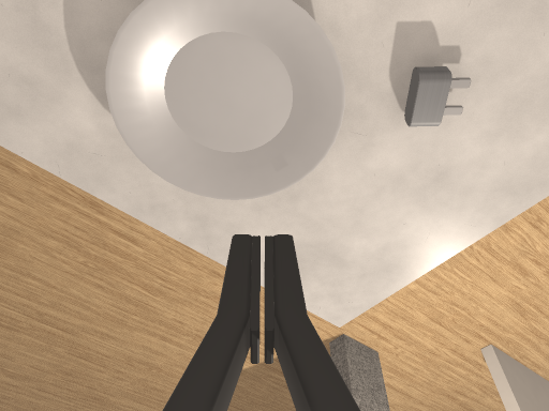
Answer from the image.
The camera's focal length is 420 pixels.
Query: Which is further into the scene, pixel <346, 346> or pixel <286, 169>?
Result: Pixel <346, 346>.
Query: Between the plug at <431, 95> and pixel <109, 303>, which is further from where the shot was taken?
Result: Pixel <109, 303>.
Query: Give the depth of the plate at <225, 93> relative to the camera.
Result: Approximately 0.32 m.
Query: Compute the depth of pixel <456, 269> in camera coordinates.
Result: Approximately 1.61 m.
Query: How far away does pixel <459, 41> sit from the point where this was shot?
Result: Approximately 0.30 m.
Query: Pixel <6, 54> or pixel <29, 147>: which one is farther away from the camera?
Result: Pixel <29, 147>.
